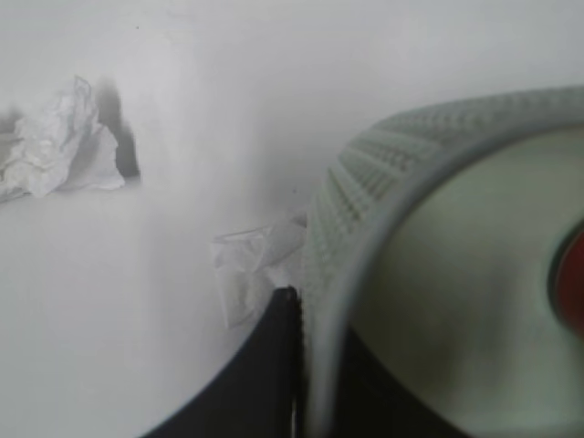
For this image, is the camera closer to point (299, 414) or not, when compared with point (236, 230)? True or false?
true
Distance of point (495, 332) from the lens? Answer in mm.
166 mm
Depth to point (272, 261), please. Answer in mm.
203 mm
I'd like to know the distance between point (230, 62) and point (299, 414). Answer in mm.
144 mm
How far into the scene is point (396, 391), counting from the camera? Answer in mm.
73 mm
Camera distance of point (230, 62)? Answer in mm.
190 mm
